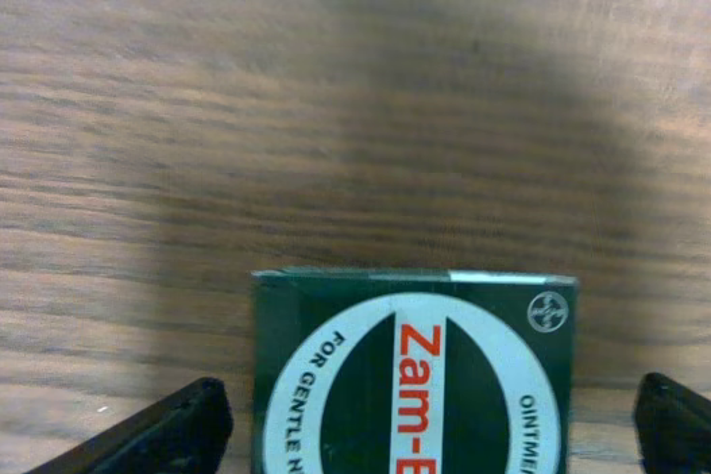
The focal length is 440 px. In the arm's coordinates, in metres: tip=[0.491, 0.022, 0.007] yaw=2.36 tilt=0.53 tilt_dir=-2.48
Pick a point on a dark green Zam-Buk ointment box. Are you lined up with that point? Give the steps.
Dark green Zam-Buk ointment box: at (413, 390)
Going straight down, the gripper lands at: (417, 399)
Gap right in the image ≈ -0.001 m
Gap up in the image ≈ 0.005 m
Image right, in the arm's axes = (cos(yaw), sin(yaw)) = (cos(2.36), sin(2.36)) = (-0.710, 0.704)
Image up, in the arm's axes = (-sin(yaw), cos(yaw)) = (-0.704, -0.710)
Move = gap right * image right + gap up * image up = -0.001 * (-0.710, 0.704) + 0.005 * (-0.704, -0.710) = (-0.003, -0.004) m
Goal = tip + move = (0.491, 0.022) + (-0.003, -0.004) = (0.488, 0.018) m
Length of the move = sqrt((-0.003)^2 + (-0.004)^2) = 0.005 m
Lined up (within 0.02 m)? 0.005 < 0.02, so yes
